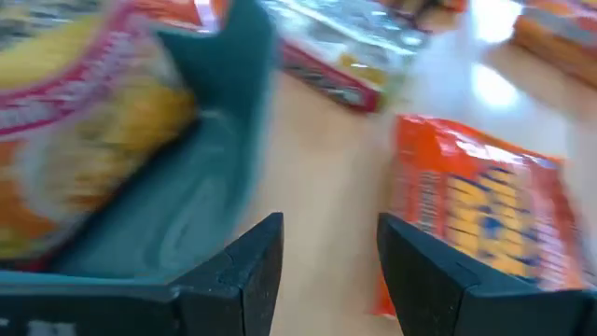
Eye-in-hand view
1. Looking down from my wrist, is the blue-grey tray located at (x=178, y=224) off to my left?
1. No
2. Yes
2.
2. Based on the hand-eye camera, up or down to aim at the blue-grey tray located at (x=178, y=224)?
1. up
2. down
2.
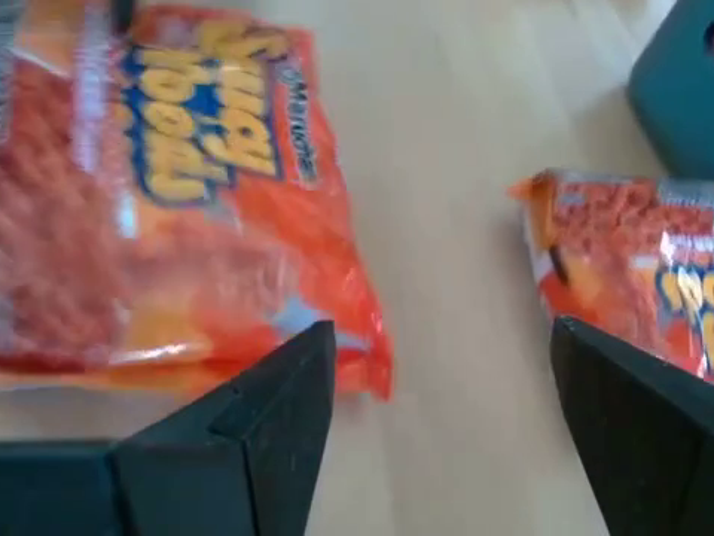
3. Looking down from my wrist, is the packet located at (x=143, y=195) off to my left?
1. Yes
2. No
1.
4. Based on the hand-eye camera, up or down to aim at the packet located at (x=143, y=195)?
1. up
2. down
1.
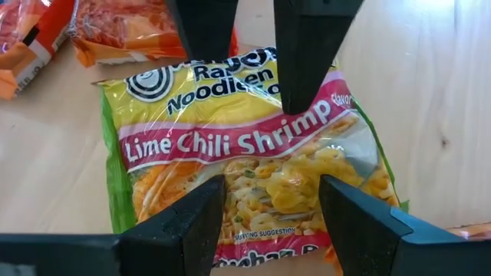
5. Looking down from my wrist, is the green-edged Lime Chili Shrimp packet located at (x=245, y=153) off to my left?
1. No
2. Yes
2.
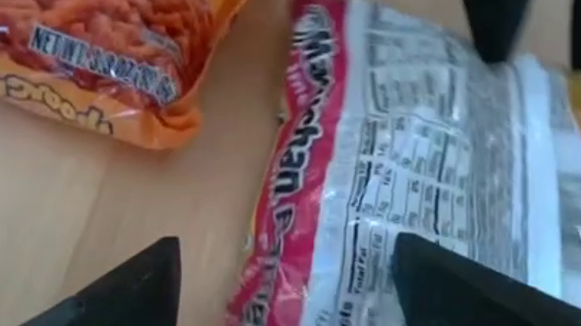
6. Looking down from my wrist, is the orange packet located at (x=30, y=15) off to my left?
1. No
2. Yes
2.
